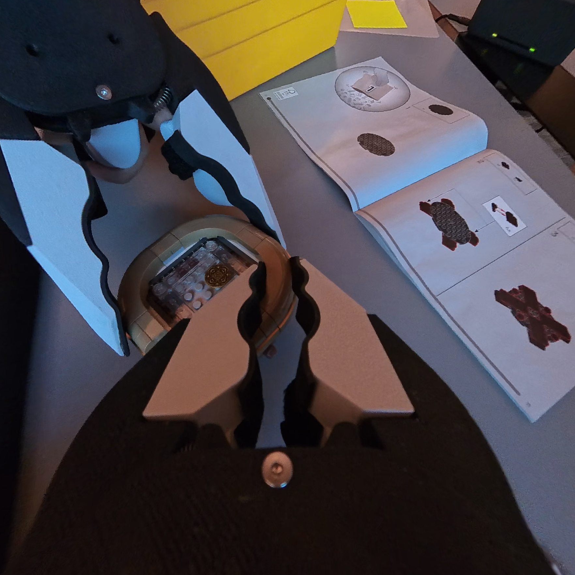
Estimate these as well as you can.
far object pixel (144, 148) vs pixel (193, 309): Pixel (144, 148).
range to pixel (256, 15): 244 mm.
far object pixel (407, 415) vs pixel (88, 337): Pixel (88, 337).
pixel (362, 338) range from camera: 85 mm.
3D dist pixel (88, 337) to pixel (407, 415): 210 mm.
